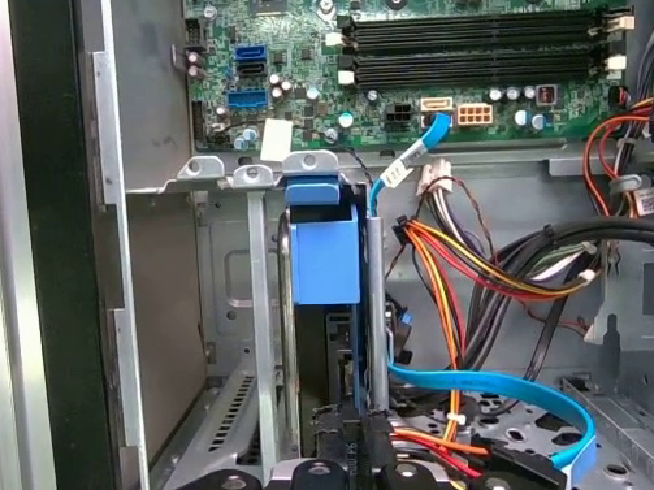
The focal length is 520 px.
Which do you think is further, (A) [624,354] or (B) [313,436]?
(A) [624,354]

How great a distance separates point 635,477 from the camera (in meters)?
0.223

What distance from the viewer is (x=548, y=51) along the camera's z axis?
28.3cm

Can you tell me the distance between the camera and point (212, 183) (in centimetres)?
16.4

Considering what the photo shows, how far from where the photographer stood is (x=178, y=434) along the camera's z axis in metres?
0.249

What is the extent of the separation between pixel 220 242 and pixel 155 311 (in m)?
0.090

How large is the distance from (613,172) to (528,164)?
45 mm

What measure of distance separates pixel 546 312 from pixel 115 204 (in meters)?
0.263

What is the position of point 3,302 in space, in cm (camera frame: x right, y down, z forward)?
(-21.4, 3.8, 33.2)

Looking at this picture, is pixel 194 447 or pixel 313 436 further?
pixel 194 447

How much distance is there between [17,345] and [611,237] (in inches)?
14.08

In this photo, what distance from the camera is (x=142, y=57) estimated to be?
236 millimetres

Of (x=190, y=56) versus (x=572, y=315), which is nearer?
(x=190, y=56)

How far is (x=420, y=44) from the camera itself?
283 millimetres

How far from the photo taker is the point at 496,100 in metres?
0.287

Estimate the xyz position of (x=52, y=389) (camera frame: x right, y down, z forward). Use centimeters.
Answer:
(-8.3, 4.3, 15.2)

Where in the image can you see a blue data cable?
(533, 390)

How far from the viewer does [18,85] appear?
14.2cm
